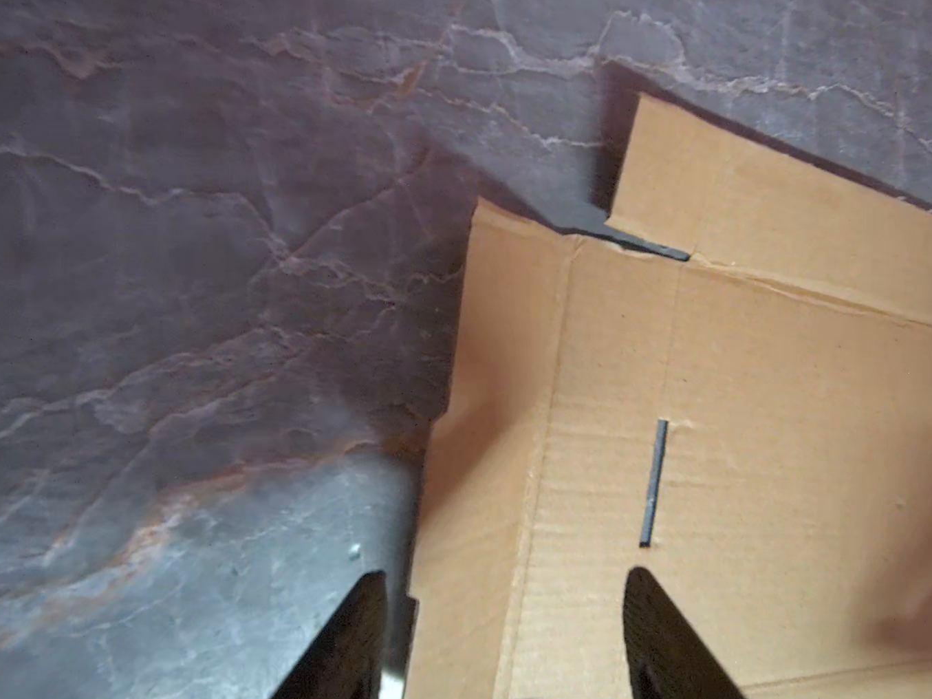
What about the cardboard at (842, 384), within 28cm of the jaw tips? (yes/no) yes
